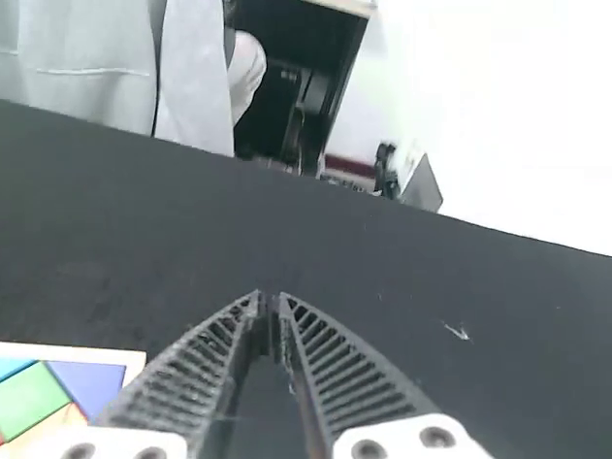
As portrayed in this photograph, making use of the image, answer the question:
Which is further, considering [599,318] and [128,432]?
[599,318]

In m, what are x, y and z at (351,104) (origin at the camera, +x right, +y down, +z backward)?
(0.182, -0.501, -1.761)

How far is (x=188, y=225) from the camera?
391 mm

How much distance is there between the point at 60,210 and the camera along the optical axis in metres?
0.370

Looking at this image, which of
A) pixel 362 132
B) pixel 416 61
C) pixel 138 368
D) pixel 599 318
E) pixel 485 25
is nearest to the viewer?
pixel 138 368

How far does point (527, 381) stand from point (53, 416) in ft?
1.102

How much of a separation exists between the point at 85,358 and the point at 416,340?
242 mm

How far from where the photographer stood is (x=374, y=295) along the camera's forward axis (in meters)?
0.383

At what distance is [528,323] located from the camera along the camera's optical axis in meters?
0.404

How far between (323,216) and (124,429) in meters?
0.377

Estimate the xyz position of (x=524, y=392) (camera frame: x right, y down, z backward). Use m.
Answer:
(0.169, 0.126, -0.347)

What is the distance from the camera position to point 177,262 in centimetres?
35.7

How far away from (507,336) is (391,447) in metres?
0.356

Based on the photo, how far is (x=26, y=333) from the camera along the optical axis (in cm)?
28.6

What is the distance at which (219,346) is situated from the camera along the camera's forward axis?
99 millimetres

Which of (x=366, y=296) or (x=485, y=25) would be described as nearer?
(x=366, y=296)

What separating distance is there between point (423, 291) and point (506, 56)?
1.021 m

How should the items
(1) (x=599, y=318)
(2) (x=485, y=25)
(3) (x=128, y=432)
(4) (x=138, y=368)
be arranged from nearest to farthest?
(3) (x=128, y=432) → (4) (x=138, y=368) → (1) (x=599, y=318) → (2) (x=485, y=25)

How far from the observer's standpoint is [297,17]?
4.379 feet

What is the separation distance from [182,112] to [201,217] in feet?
1.250

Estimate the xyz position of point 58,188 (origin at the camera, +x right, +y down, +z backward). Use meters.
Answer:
(-0.218, -0.036, -0.387)

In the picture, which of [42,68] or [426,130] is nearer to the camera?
[42,68]

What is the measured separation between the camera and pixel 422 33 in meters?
1.381
